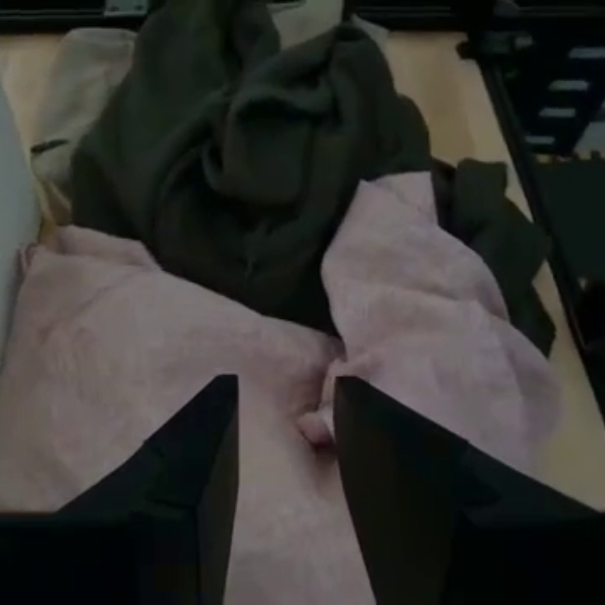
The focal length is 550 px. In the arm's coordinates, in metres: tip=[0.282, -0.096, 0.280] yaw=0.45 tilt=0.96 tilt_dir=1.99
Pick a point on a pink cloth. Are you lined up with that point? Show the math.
Pink cloth: pixel (168, 363)
Going straight down, the gripper lands at: (250, 568)
Gap right in the picture ≈ -0.046 m
Gap up in the picture ≈ 0.109 m
Picture right, in the arm's axes = (cos(yaw), sin(yaw)) = (cos(0.45), sin(0.45)) = (0.900, 0.435)
Picture up, in the arm's axes = (-sin(yaw), cos(yaw)) = (-0.435, 0.900)
Move = gap right · picture right + gap up · picture up = -0.046 · (0.900, 0.435) + 0.109 · (-0.435, 0.900) = (-0.089, 0.078) m
Goal = tip + move = (0.282, -0.096) + (-0.089, 0.078) = (0.193, -0.018) m
Length of the move = √((-0.089)² + 0.078²) = 0.118 m
Lined up (within 0.02 m)? 0.118 ≥ 0.02, so no
